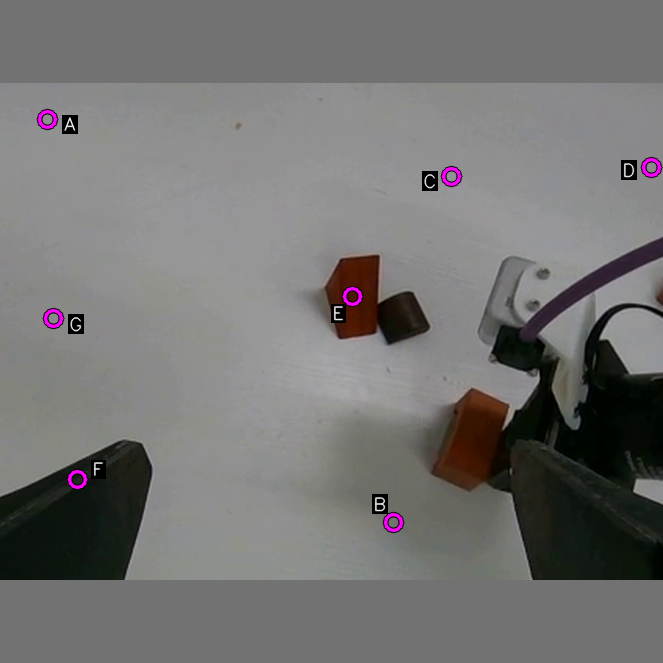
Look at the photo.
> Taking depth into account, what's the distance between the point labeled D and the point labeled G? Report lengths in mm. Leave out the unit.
533
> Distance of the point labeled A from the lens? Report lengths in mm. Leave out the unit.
432
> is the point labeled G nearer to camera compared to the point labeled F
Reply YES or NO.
NO
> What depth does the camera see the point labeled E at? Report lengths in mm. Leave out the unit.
417
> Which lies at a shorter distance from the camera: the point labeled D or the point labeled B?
point labeled B
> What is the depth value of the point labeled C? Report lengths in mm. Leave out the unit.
508
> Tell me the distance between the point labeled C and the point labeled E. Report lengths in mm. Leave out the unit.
161
